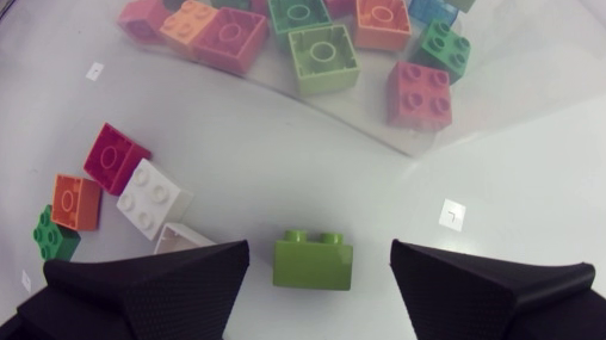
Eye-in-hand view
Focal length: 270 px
If I'm looking through this camera, how far away is the lime green brick at (311,263), in centimeters? A rough figure will do. about 10 centimeters
From the image, estimate how long the lime green brick at (311,263) really is. Answer in centimeters. A rough figure will do. about 3 centimeters
Next, the distance between the orange brick at (377,19) and the lime green brick at (311,263). Answer in centimeters. A rough figure will do. about 9 centimeters
Report the depth value at the orange brick at (377,19). Answer in centimeters. A rough figure will do. about 6 centimeters
